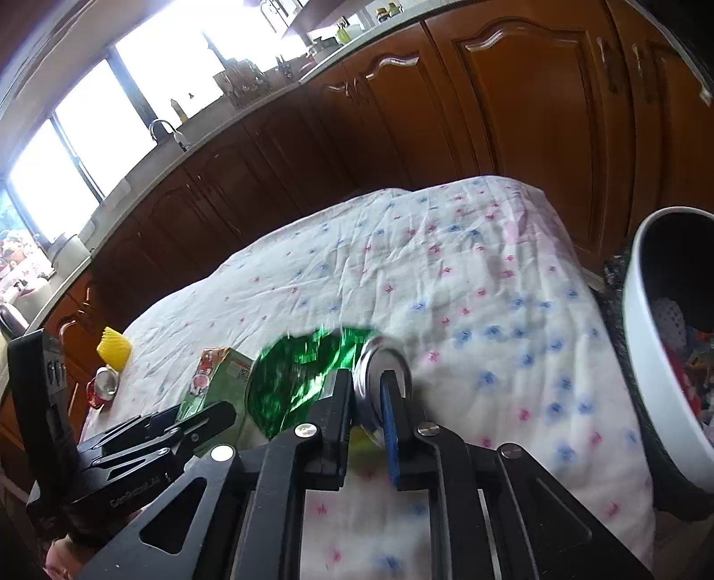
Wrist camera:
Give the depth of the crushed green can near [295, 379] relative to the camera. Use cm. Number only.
12.0
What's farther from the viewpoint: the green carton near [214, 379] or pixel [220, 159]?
pixel [220, 159]
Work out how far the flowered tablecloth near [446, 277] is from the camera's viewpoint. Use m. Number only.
0.175
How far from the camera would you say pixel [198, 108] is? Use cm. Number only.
115.9
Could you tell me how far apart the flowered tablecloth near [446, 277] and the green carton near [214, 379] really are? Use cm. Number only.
17.5
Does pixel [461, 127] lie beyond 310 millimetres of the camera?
yes
